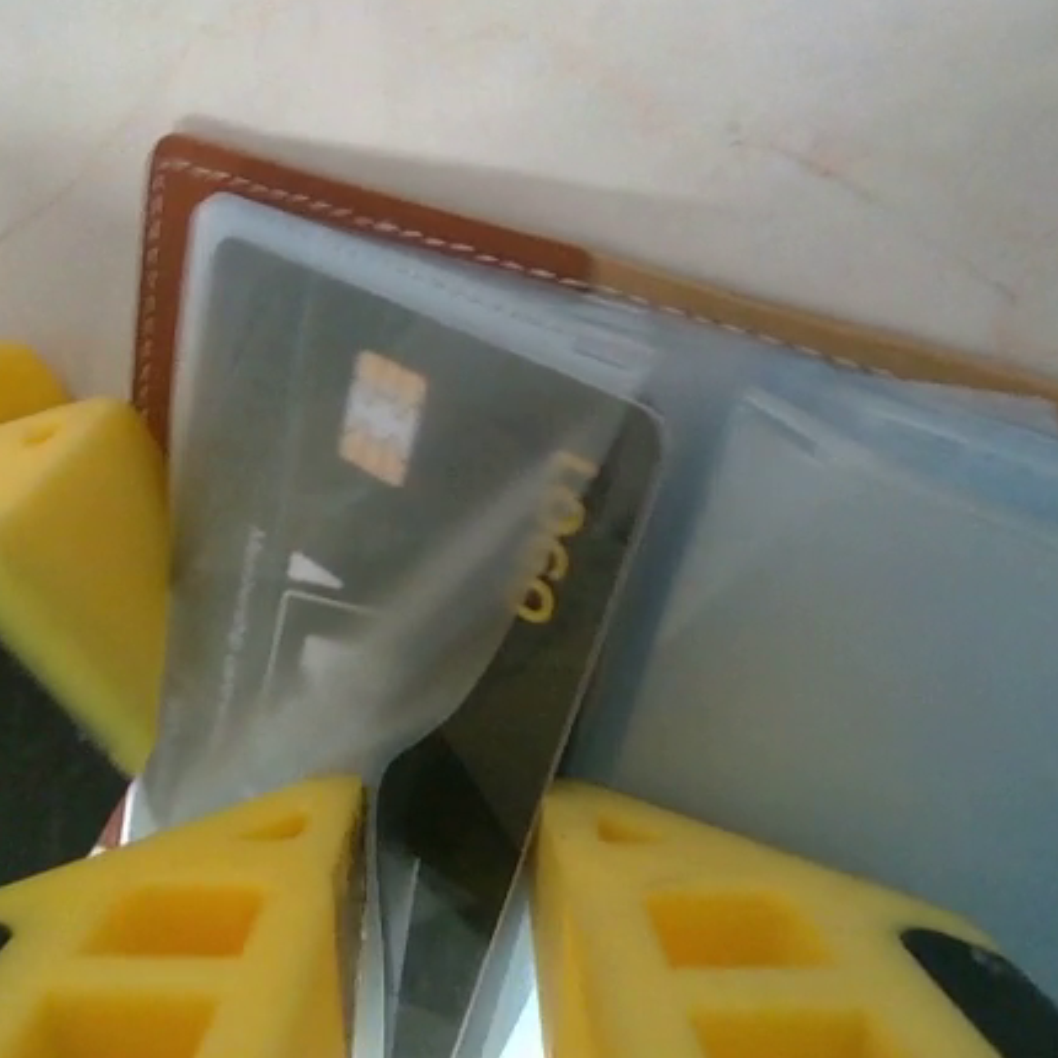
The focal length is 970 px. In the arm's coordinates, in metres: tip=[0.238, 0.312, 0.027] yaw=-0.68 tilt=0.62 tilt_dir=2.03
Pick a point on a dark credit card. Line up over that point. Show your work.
Dark credit card: pixel (318, 601)
Going straight down, the gripper lands at: (465, 809)
Gap right in the image ≈ -0.019 m
Gap up in the image ≈ 0.018 m
Image right, in the arm's axes = (cos(yaw), sin(yaw)) = (cos(-0.68), sin(-0.68)) = (0.778, -0.629)
Image up, in the arm's axes = (-sin(yaw), cos(yaw)) = (0.629, 0.778)
Move = gap right × image right + gap up × image up = -0.019 × (0.778, -0.629) + 0.018 × (0.629, 0.778) = (-0.003, 0.026) m
Target = tip + move = (0.238, 0.312) + (-0.003, 0.026) = (0.235, 0.338) m
Length of the move = √((-0.003)² + 0.026²) = 0.026 m
Lined up already (within 0.02 m)? 0.026 ≥ 0.02, so no
